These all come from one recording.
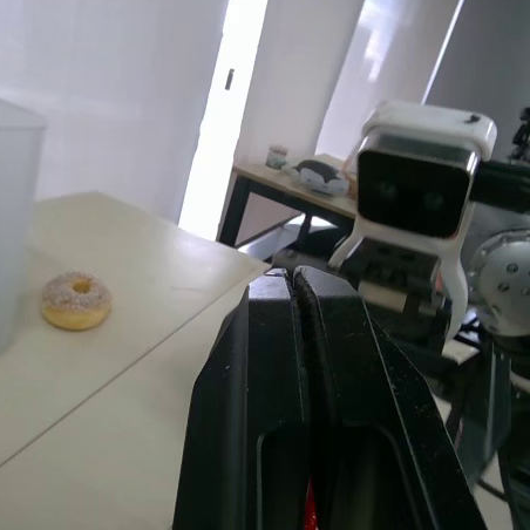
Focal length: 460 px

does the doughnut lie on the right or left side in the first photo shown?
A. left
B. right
A.
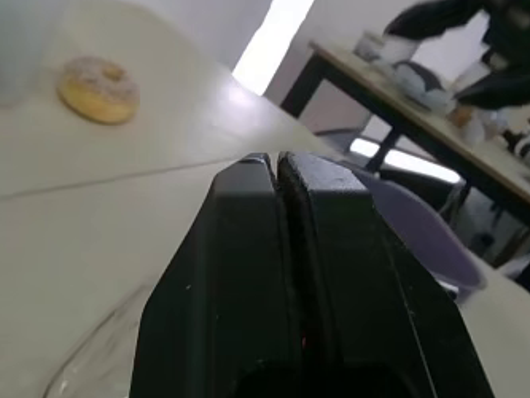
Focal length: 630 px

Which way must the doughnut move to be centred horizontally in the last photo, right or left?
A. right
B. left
A.
